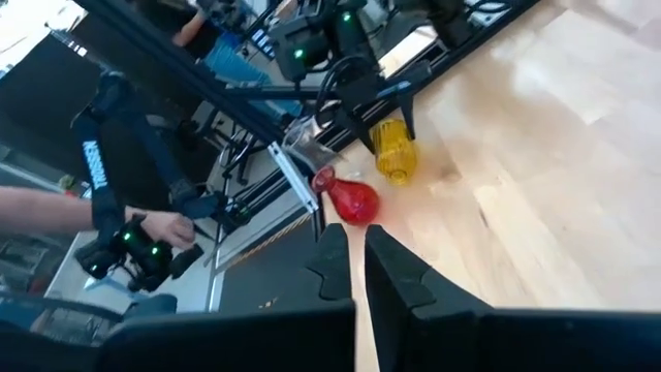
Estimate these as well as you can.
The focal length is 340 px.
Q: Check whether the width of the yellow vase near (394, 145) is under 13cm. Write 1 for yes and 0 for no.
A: 1
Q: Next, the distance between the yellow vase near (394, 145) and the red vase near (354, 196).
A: 9.4cm.
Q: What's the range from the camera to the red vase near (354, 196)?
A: 49.3cm.
